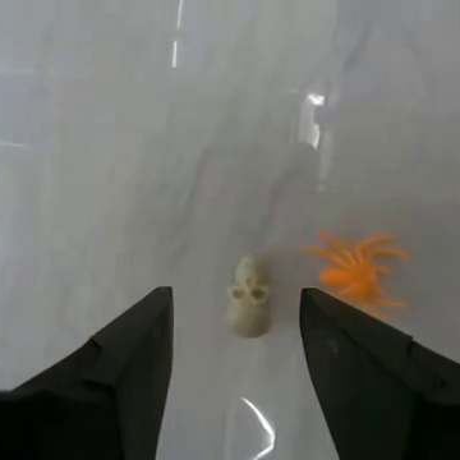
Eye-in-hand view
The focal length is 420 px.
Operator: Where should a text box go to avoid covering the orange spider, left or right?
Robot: left
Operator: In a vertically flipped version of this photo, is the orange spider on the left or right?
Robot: right
